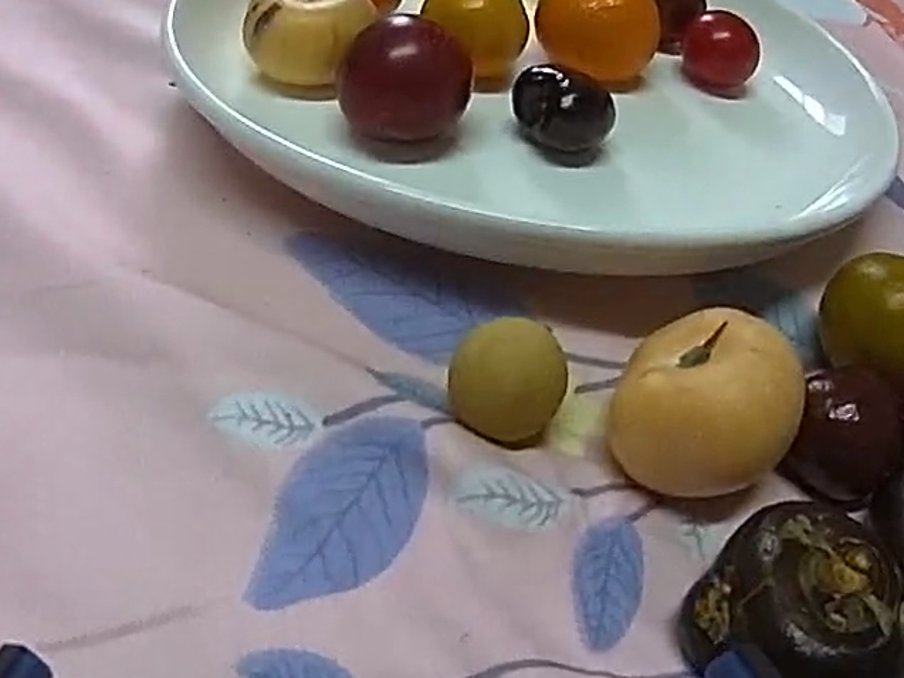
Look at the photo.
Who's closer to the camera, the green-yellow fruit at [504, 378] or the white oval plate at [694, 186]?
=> the green-yellow fruit
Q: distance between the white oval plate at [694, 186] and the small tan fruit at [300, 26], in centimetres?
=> approximately 13.5 cm
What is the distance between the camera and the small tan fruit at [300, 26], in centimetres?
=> approximately 25.9 cm
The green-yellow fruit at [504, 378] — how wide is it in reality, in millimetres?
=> approximately 25 mm
